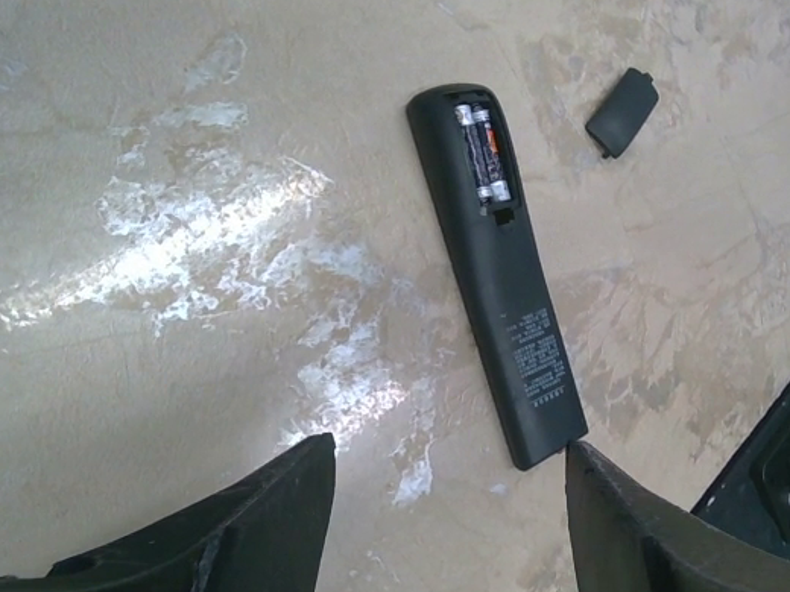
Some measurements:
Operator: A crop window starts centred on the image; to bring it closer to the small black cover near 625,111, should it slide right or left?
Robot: right
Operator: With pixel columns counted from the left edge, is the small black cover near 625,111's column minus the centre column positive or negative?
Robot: positive
